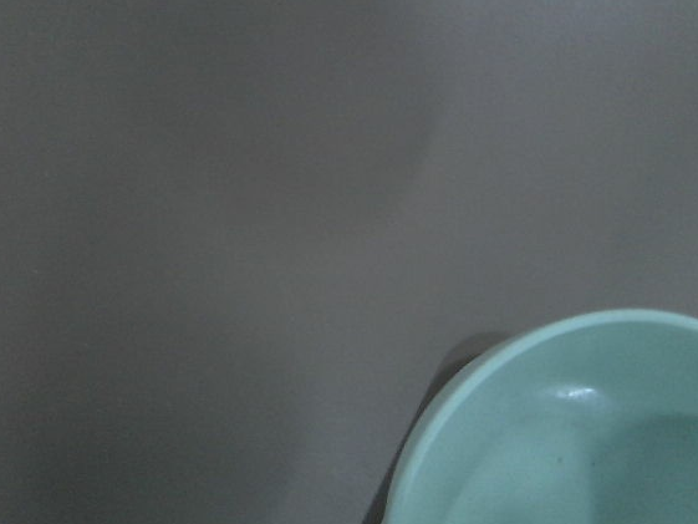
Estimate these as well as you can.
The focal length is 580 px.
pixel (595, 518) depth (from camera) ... 0.202 m
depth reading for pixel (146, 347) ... 0.308 m
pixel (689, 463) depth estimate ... 0.193 m
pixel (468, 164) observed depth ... 0.331 m
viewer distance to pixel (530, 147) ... 0.337 m
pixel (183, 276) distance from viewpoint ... 0.306 m
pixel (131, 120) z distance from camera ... 0.287 m
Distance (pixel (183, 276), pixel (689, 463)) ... 0.238 m
